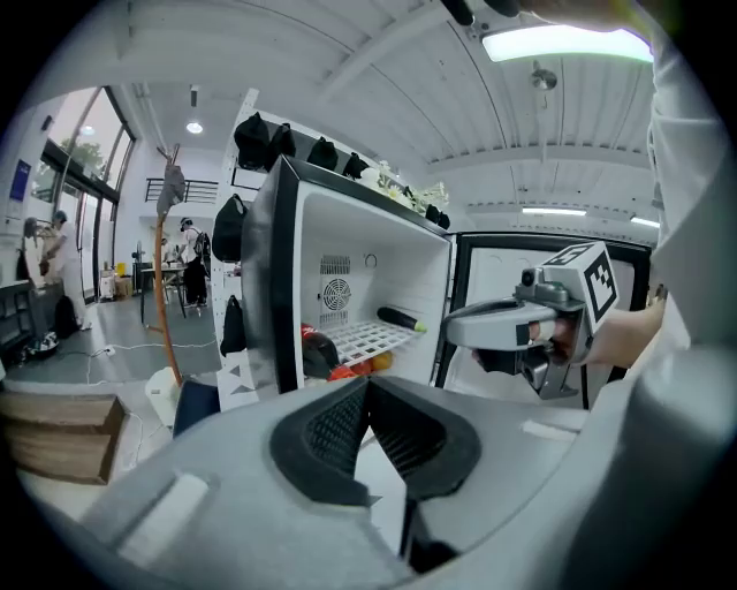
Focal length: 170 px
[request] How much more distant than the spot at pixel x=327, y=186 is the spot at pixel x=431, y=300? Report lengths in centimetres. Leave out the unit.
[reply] 27.5
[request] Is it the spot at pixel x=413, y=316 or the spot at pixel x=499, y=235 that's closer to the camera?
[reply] spot at pixel x=499, y=235
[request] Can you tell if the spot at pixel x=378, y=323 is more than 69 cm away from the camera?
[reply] No.
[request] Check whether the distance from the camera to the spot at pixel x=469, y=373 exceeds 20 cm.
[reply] Yes.
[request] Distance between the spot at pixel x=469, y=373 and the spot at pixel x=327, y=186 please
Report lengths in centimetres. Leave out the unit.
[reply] 47.4
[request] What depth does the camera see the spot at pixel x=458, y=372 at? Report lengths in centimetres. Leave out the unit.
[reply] 38.2
